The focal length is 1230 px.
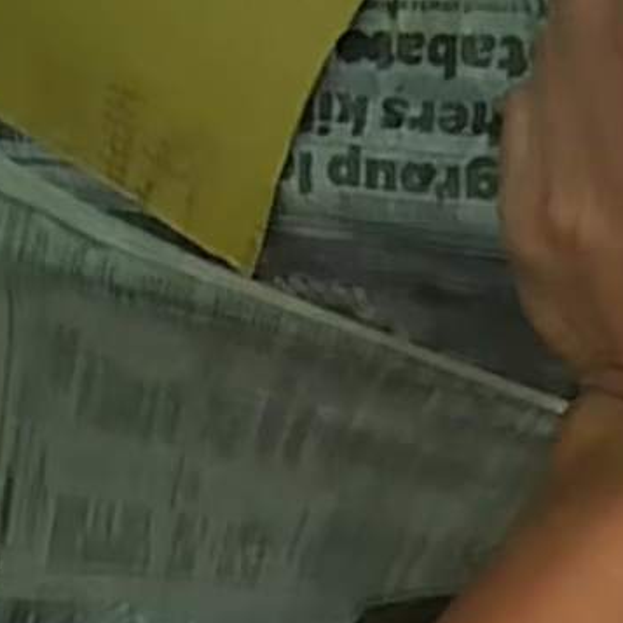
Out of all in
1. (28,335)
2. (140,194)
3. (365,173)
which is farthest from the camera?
(28,335)

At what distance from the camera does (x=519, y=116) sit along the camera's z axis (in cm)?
32.4

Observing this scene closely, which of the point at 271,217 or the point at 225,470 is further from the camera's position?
the point at 225,470

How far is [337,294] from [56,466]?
0.257 meters

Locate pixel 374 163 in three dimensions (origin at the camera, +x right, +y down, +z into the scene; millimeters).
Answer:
(19, -44, 364)

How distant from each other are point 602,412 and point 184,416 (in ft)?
0.999

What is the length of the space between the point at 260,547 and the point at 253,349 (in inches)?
6.81

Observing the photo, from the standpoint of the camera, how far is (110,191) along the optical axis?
42.4 cm

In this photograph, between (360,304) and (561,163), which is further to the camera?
(360,304)

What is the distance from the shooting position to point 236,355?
54.1 centimetres

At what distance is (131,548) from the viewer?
2.154 ft

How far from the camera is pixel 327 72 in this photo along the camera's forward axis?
371 millimetres

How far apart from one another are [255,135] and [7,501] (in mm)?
326

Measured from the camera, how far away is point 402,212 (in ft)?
1.199

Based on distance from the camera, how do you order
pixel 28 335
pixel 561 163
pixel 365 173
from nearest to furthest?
pixel 561 163 < pixel 365 173 < pixel 28 335

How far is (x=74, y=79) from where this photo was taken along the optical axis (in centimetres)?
40.5

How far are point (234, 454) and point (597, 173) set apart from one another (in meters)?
0.351

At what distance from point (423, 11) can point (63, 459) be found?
349 millimetres

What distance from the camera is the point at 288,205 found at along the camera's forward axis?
0.384 metres

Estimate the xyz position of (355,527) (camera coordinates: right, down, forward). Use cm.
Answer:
(2.3, 11.3, 64.7)

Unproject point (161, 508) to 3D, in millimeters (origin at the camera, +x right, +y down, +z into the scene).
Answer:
(-76, 101, 644)

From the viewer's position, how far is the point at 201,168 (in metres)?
0.390

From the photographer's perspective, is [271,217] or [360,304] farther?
[360,304]
